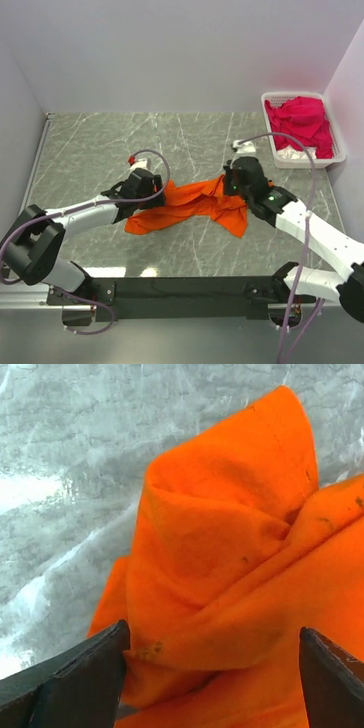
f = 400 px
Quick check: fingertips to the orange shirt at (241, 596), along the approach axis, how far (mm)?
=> 18 millimeters.
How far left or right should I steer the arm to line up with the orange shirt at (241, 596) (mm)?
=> Right: 11 millimeters.
